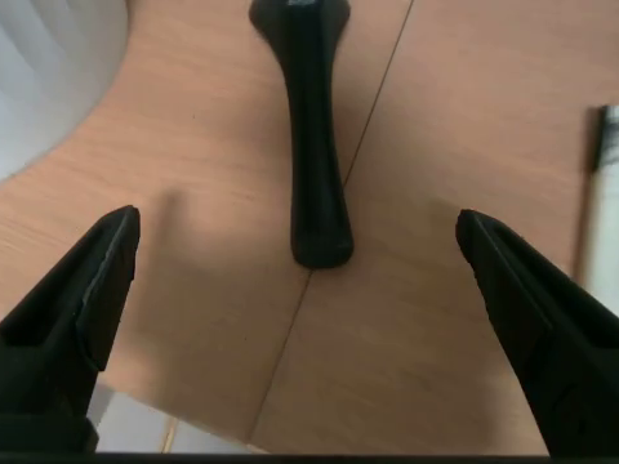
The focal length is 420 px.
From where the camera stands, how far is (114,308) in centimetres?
9.9

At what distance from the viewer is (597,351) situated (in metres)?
0.079

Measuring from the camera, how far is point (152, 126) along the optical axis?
0.199 m

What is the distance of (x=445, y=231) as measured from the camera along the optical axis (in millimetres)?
185

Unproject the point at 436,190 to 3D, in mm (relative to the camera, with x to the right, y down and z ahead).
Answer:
(56, -19, 193)

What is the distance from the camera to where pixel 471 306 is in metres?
0.171

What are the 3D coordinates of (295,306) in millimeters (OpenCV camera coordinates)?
(-6, 29, 165)

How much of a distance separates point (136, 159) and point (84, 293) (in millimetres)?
121

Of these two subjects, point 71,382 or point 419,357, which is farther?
point 419,357

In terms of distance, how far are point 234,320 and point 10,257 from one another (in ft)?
0.320

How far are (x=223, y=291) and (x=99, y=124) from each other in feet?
0.346

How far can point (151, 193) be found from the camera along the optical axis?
0.598ft

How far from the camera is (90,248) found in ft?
0.314

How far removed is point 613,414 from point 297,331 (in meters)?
0.106

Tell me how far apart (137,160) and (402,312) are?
0.445ft

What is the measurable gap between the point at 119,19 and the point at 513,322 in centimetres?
21.1

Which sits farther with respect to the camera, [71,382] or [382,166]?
[382,166]

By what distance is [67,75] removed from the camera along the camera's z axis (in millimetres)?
164

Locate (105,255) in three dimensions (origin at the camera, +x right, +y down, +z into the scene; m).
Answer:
(-0.048, 0.006, 0.095)

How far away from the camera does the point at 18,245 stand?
0.165 meters
